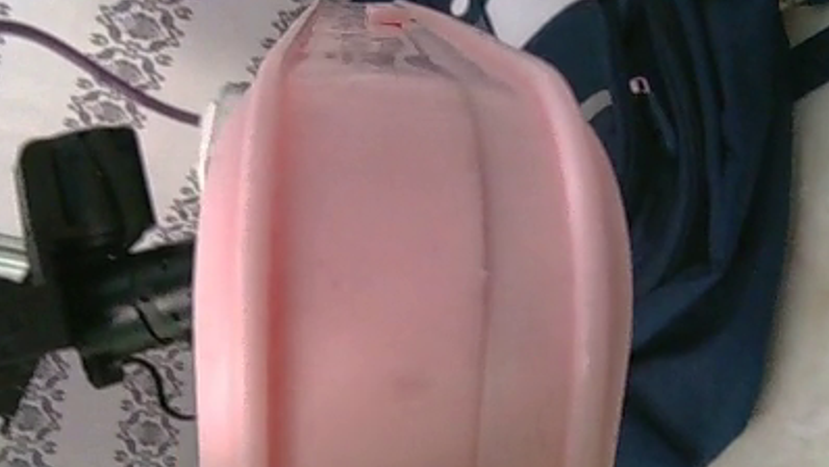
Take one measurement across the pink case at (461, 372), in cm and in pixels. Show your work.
Actual span: about 3.0 cm
Edges: (198, 372), (623, 372)
Span in pixels = 623 - 198 = 425 px
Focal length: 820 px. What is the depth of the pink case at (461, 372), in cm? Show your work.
Depth = focal length * actual span / span in pixels = 820 * 3.0 / 425 = 5.8 cm
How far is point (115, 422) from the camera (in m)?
0.93
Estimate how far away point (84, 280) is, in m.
0.44
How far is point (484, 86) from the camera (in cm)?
6.5
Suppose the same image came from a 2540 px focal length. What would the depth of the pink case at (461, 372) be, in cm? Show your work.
Depth = focal length * actual span / span in pixels = 2540 * 3.0 / 425 = 17.9 cm
